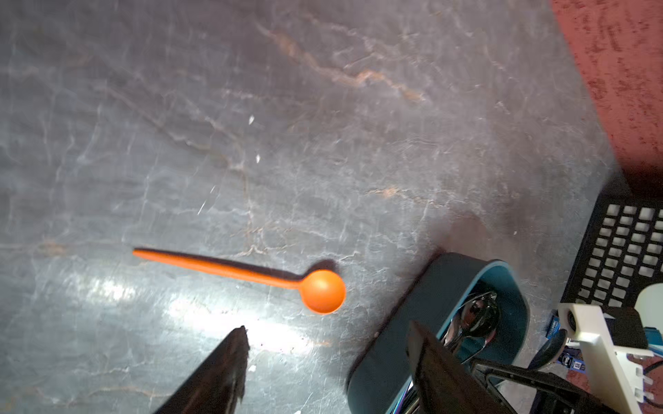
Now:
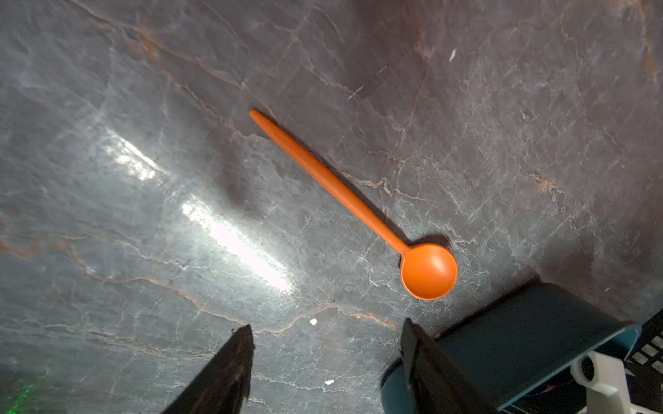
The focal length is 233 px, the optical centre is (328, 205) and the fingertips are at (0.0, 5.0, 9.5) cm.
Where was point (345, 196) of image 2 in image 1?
[228, 270]
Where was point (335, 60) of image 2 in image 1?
[178, 199]
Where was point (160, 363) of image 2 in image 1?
out of view
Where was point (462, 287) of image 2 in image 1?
[371, 288]
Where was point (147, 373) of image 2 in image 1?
out of view
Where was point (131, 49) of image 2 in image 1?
[44, 254]
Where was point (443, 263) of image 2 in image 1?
[327, 281]
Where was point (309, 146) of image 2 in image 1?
[184, 252]
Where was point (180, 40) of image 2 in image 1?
[73, 236]
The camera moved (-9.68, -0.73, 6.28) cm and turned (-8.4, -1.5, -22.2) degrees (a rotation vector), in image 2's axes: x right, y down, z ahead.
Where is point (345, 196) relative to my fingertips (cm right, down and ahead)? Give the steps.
Same point in image 1: (228, 270)
Lens distortion: small
Without the rotation = (228, 270) rotated by (8.4, 1.5, 22.2) degrees = (226, 195)
Disparity in x = 226 − 345 = -119 px
Pixels from centre = 226 − 328 = -102 px
Depth = (focal length × move right − pixels from centre × move ahead) ÷ disparity = (233 × (-9.68) − (-102) × 6.28) ÷ (-119) = (-2255.44 − (-640.56)) ÷ (-119) = -1614.88 ÷ (-119) = 13.6 cm
Right of the camera = (x − centre x) × depth ÷ focal length = (345 − 328) × 13.6 ÷ 233 = 1.0 cm
Down from the camera = (y − centre y) × depth ÷ focal length = (196 − 205) × 13.6 ÷ 233 = -0.5 cm
From the fingertips = (right, down, depth) − fingertips = (1.0, -0.5, 13.6) − (0.0, 5.0, 9.5) = (1.0, -5.5, 4.1) cm
If I closed now, would that point be between the fingertips? no
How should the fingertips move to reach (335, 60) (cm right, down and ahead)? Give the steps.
Same point in image 1: (178, 199)
Lens distortion: small
Without the rotation = (178, 199) rotated by (8.4, 1.5, 22.2) degrees = (202, 109)
Disparity in x = 202 − 335 = -133 px
Pixels from centre = 202 − 328 = -126 px
Depth = (focal length × move right − pixels from centre × move ahead) ÷ disparity = (233 × (-9.68) − (-126) × 6.28) ÷ (-133) = (-2255.44 − (-791.28)) ÷ (-133) = -1464.16 ÷ (-133) = 11.0 cm
Right of the camera ≈ 0.3 cm
Down from the camera ≈ -6.4 cm
From the fingertips = (right, down, depth) − fingertips = (0.3, -6.4, 11.0) − (0.0, 5.0, 9.5) = (0.3, -11.4, 1.5) cm
If I closed now, would that point be between the fingertips? no
